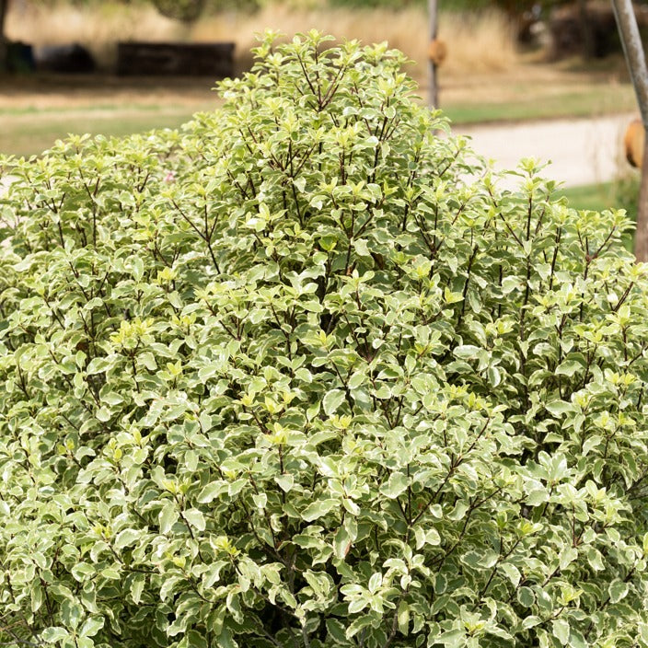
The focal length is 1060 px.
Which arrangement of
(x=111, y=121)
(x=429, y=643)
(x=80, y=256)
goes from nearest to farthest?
(x=429, y=643) → (x=80, y=256) → (x=111, y=121)

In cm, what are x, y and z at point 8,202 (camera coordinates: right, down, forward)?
(-123, -47, 416)

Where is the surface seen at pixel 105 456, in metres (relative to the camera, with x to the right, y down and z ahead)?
(-0.66, 0.40, 3.21)

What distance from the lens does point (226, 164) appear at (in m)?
3.43

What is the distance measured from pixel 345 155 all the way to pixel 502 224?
1.87 feet

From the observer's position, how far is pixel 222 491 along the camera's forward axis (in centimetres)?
275

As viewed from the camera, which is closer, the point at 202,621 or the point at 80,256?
the point at 202,621

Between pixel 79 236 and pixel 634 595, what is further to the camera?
pixel 79 236

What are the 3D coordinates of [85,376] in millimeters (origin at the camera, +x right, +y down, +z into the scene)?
(-736, 160, 3283)

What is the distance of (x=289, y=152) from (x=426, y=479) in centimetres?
116

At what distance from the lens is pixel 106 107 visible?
19922 mm

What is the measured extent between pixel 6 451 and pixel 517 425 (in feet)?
5.34

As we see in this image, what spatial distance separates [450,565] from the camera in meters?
3.01

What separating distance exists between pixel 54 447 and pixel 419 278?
1347mm

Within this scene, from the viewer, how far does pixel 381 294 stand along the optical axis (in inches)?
122

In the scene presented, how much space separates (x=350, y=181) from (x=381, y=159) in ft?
0.46

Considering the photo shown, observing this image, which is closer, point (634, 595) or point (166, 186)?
point (634, 595)

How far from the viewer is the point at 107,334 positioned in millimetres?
3564

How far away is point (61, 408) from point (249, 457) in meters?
0.92

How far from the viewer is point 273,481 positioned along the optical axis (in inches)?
116

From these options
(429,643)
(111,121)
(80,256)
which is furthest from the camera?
(111,121)

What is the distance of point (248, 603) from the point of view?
9.14ft

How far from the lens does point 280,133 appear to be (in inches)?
129
